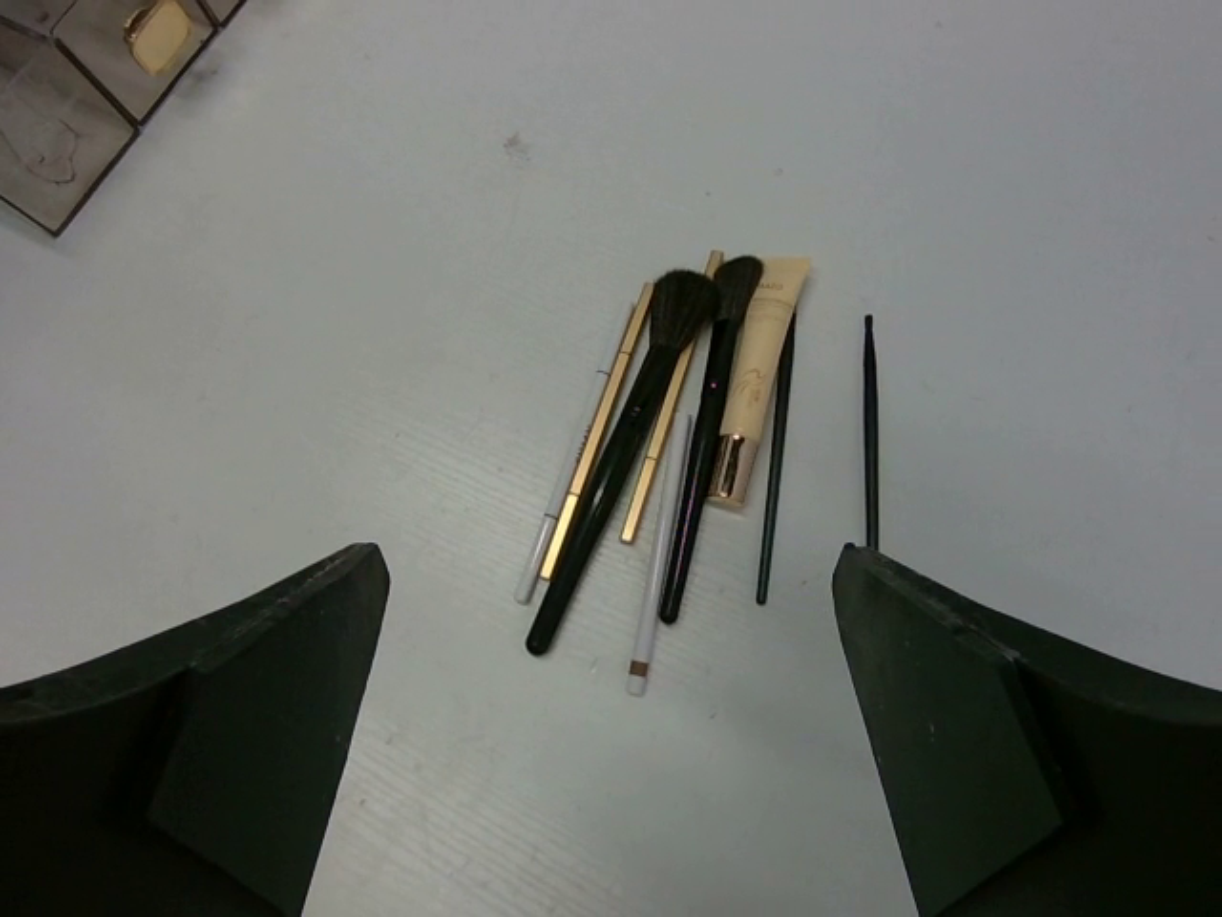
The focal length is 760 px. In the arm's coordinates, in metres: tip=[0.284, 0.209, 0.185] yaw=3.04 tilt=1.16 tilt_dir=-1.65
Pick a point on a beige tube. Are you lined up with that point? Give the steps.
Beige tube: at (770, 314)
Going straight down, the gripper lands at: (637, 632)
Offset right in the image: about 0.065 m
Offset up in the image: about 0.142 m
Image right, in the arm's axes = (cos(yaw), sin(yaw)) = (cos(3.04), sin(3.04)) = (-0.995, 0.101)
Image up, in the arm's axes = (-sin(yaw), cos(yaw)) = (-0.101, -0.995)
Move = offset right * image right + offset up * image up = 0.065 * (-0.995, 0.101) + 0.142 * (-0.101, -0.995) = (-0.079, -0.135) m
New position = tip + move = (0.284, 0.209) + (-0.079, -0.135) = (0.205, 0.074) m
Distance to move = sqrt((-0.079)^2 + (-0.135)^2) = 0.156 m
Lined up (within 0.02 m)? 0.156 >= 0.02, so no
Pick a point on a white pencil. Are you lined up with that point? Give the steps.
White pencil: at (642, 654)
Going straight down, the gripper lands at: (637, 632)
Offset right in the image: about 0.002 m
Offset up in the image: about -0.009 m
Image right, in the arm's axes = (cos(yaw), sin(yaw)) = (cos(3.04), sin(3.04)) = (-0.995, 0.101)
Image up, in the arm's axes = (-sin(yaw), cos(yaw)) = (-0.101, -0.995)
Move = offset right * image right + offset up * image up = 0.002 * (-0.995, 0.101) + (-0.009) * (-0.101, -0.995) = (-0.001, 0.009) m
New position = tip + move = (0.284, 0.209) + (-0.001, 0.009) = (0.283, 0.218) m
Distance to move = sqrt((-0.001)^2 + 0.009^2) = 0.009 m
Lined up (within 0.02 m)? 0.009 < 0.02, so yes
